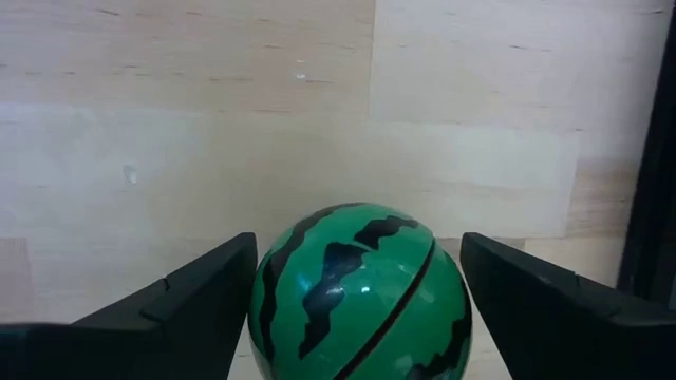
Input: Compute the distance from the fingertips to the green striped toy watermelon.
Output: Distance from the claw tips to the green striped toy watermelon is estimated at 3.5cm.
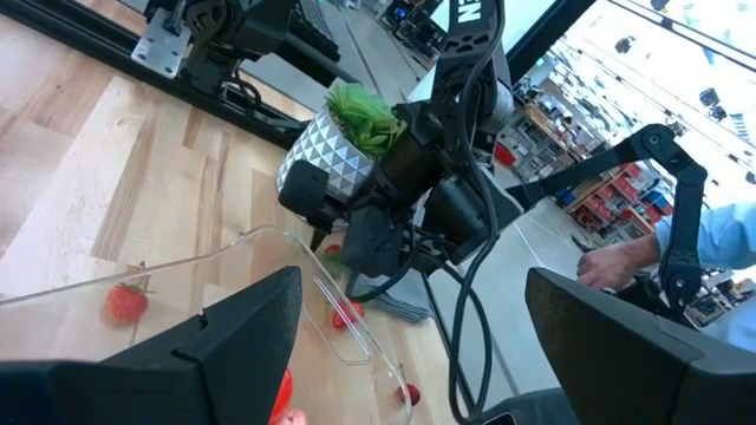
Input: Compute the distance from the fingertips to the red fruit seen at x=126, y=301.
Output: Distance from the claw tips to the red fruit seen at x=126, y=301 is estimated at 26.1cm.
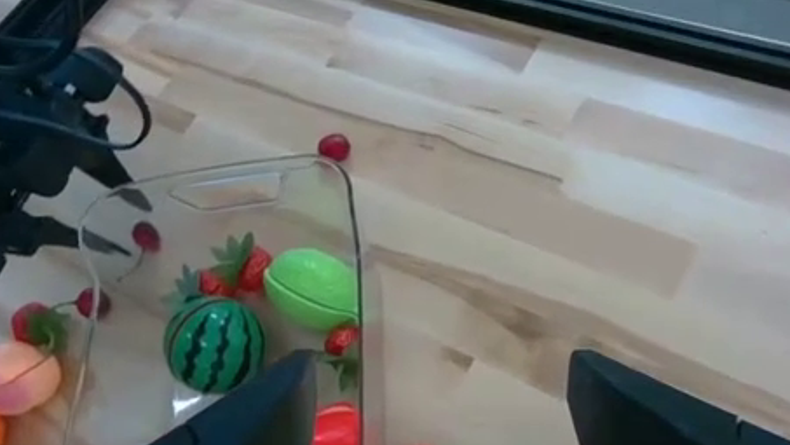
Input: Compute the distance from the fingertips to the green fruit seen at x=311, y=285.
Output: Distance from the claw tips to the green fruit seen at x=311, y=285 is estimated at 26.0cm.
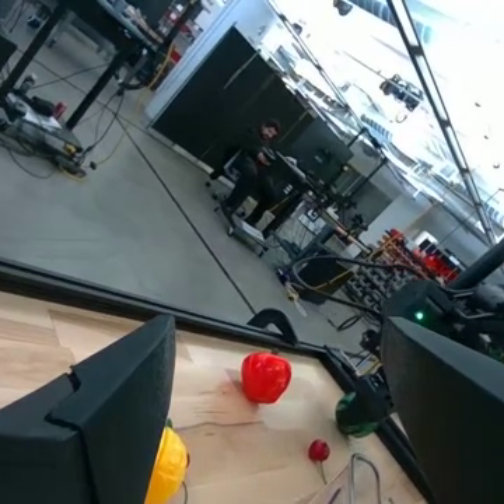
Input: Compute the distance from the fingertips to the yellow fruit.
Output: Distance from the claw tips to the yellow fruit is estimated at 21.5cm.
